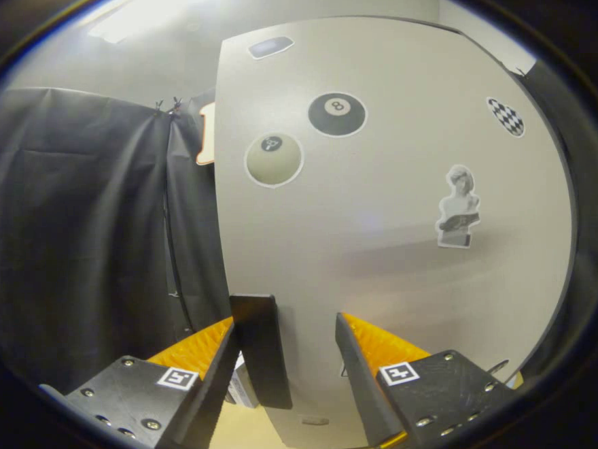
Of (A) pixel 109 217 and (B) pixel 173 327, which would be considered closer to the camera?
(A) pixel 109 217

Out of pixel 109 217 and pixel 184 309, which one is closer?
pixel 109 217

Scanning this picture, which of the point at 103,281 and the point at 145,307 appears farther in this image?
the point at 145,307

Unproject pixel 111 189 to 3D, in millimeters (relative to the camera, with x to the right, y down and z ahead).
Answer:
(-723, -164, 625)

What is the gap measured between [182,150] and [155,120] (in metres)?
0.28

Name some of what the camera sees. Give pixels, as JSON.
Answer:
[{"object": "cabinet", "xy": [394, 269]}]

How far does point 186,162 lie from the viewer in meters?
0.84

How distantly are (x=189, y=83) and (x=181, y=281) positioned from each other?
1.21 metres

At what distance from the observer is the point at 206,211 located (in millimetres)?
786

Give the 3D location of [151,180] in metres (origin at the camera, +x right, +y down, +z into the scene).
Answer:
(-0.639, -0.226, 0.806)

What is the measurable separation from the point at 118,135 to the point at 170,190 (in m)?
0.40

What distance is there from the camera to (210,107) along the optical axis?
0.81 metres

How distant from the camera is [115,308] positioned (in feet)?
1.83

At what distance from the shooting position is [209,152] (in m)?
0.79

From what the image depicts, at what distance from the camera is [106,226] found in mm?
596

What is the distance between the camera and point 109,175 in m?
0.62

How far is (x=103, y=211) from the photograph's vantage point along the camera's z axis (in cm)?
59.0

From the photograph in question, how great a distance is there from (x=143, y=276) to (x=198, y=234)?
313mm
